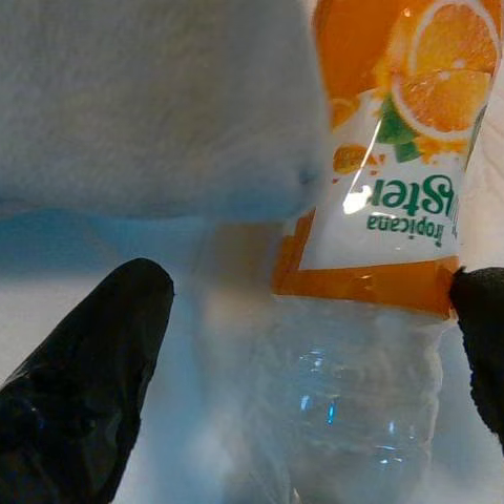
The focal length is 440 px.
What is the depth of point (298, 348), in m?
0.103
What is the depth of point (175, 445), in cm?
12.3
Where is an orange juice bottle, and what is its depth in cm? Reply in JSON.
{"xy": [368, 265], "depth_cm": 9.8}
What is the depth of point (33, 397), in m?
0.058
